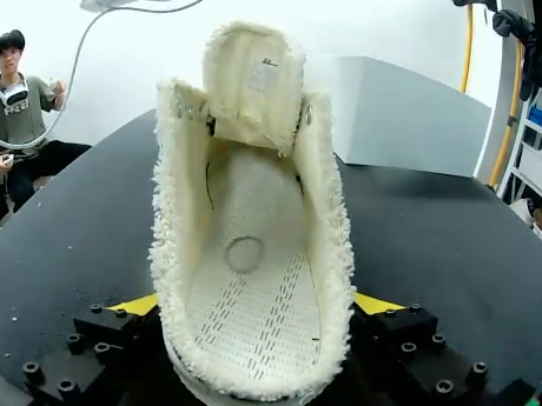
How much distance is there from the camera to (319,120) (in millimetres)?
105

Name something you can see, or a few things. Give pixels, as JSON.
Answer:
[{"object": "small label", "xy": [264, 77]}]

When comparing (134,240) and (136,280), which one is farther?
(134,240)

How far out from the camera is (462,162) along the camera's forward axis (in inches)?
13.13

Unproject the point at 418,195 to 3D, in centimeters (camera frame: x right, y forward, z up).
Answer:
(17.5, 25.7, 0.9)

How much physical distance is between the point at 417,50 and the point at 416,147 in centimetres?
149.3

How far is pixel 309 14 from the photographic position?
1.11 metres

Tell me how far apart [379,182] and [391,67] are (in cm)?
14.5

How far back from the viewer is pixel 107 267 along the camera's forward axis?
12.8 cm

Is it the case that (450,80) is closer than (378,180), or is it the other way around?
(378,180)

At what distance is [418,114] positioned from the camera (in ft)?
0.92

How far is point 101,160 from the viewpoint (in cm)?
27.0

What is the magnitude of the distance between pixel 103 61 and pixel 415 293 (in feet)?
5.75

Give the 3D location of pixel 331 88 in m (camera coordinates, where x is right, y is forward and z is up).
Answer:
(0.091, 0.334, 0.169)

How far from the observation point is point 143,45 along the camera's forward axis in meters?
1.10

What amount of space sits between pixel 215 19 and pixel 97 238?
142.4cm

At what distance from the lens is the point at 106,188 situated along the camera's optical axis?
21.0 centimetres

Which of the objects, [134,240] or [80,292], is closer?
[80,292]
